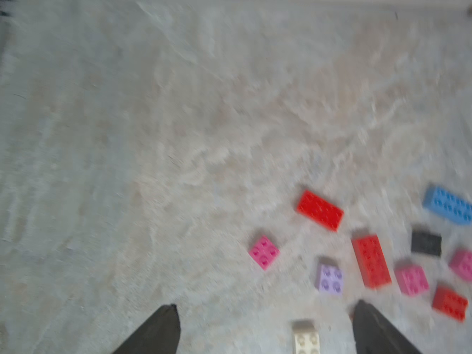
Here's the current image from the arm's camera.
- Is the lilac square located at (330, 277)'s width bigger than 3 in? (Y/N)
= N
